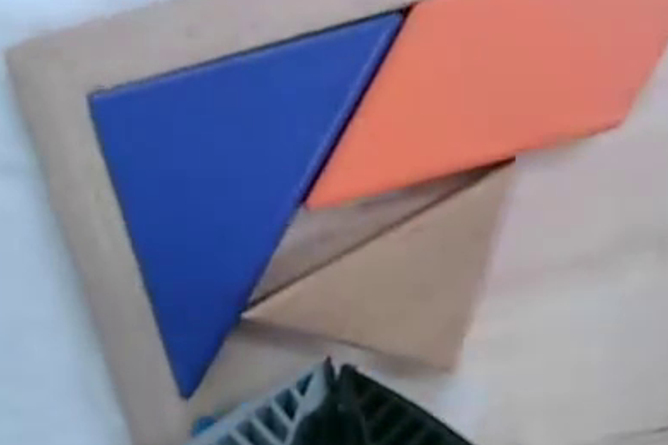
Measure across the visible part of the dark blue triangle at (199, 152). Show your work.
Actual size ≈ 3.5 cm
Opposite edges: (95, 93), (296, 207)
Size in pixels = sqrt((296 - 95)^2 + (207 - 93)^2) = 231 px
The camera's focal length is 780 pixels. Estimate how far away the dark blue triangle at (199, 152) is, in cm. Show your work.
Depth = focal length * actual size / size in pixels = 780 * 3.5 / 231 = 11.8 cm
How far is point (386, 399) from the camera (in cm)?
11.7
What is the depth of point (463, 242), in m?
0.124
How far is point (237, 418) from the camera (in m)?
0.113
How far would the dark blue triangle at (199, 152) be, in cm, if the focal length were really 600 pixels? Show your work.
Depth = focal length * actual size / size in pixels = 600 * 3.5 / 231 = 9.1 cm
